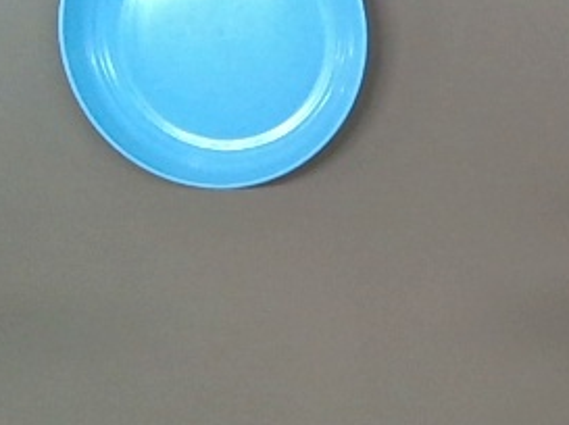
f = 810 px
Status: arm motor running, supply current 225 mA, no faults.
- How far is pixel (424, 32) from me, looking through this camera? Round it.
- about 52 cm
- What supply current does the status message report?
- The reported supply current is 225 mA.
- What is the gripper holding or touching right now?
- No gripper is visible, and nothing appears to be held.
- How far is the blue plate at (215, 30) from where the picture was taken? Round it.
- about 55 cm
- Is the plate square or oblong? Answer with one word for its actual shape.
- Round
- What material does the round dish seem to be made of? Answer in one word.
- Plastic
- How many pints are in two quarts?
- Four pints
